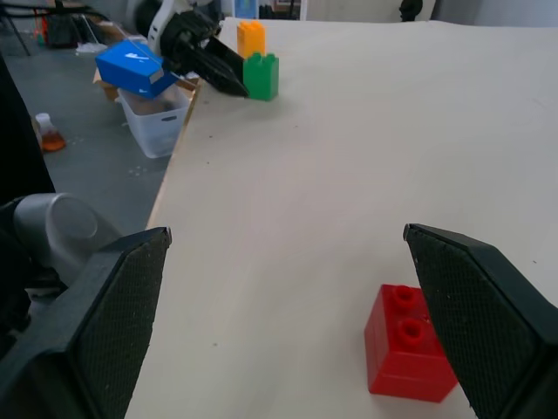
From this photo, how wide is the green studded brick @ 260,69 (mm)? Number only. 36
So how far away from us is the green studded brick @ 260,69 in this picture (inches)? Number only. 13.8
